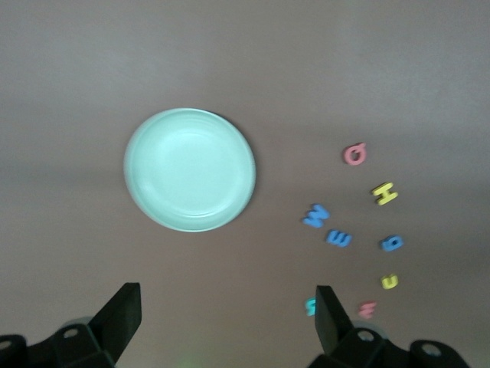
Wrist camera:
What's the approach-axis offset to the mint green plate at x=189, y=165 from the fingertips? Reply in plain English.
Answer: The remaining forward travel before the fingers are even with the mint green plate at x=189, y=165 is 323 millimetres.
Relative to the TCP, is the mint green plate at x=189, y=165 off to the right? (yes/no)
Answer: No.
